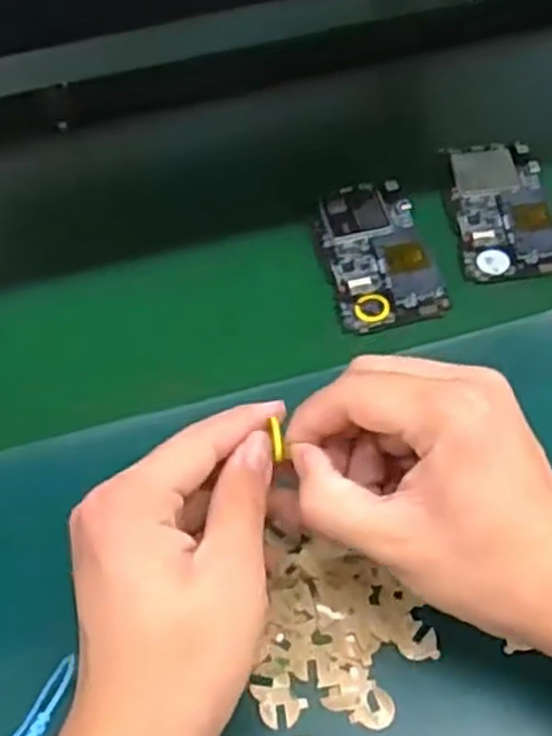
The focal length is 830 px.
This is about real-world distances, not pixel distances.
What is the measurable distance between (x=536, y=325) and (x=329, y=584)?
19.1cm

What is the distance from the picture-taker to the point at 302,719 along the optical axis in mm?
360

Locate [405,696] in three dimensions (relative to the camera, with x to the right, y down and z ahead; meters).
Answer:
(0.058, 0.145, 0.359)

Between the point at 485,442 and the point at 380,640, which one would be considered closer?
the point at 485,442

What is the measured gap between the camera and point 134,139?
0.710 m

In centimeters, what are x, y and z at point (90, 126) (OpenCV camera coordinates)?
(-14.9, -19.6, 70.2)

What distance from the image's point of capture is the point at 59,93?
683mm

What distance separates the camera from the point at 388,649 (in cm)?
37.2

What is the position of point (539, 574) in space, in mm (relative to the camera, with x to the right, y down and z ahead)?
(94, 74, 287)

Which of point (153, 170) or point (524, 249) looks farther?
point (153, 170)

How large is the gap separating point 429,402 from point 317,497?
0.191 ft

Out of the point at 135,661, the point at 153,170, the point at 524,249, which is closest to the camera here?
the point at 135,661

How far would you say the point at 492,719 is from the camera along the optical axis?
1.150 feet

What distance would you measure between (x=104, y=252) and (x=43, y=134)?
10.3 cm

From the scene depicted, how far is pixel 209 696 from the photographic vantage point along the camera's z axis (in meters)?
0.291

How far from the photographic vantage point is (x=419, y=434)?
30.2 centimetres

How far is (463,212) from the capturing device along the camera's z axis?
544 millimetres

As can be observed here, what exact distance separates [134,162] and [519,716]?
534mm

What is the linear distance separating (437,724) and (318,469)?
130 mm

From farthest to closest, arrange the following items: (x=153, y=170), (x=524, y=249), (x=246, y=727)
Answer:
(x=153, y=170), (x=524, y=249), (x=246, y=727)

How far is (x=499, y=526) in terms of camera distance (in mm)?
290

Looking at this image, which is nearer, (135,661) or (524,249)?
(135,661)

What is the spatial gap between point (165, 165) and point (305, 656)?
0.471m
